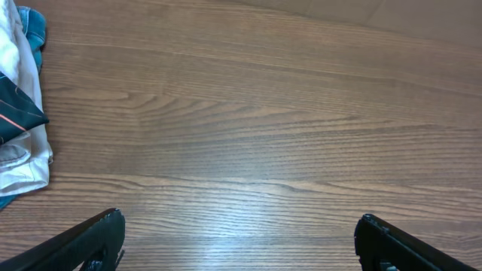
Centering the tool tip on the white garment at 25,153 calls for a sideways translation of 22 cm left.
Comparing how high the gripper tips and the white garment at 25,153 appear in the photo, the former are lower.
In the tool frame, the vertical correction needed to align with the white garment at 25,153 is 5 cm down.
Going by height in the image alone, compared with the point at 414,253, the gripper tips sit higher.
